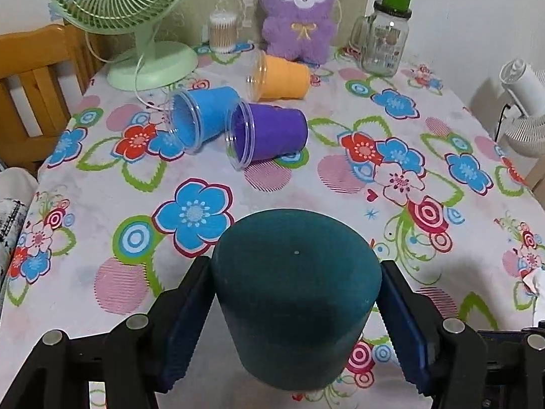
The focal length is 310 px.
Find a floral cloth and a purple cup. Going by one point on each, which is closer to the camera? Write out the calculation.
Floral cloth: pixel (396, 161), depth ≈ 39.1 cm
Purple cup: pixel (260, 132), depth ≈ 31.3 cm
Comparison: 31.3 < 39.1
Answer: purple cup
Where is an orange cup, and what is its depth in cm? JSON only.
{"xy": [274, 77], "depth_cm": 41.0}
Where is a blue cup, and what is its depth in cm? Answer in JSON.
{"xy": [199, 113], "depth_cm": 32.2}
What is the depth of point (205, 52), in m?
0.56
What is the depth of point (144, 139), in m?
0.37
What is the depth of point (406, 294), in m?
0.09
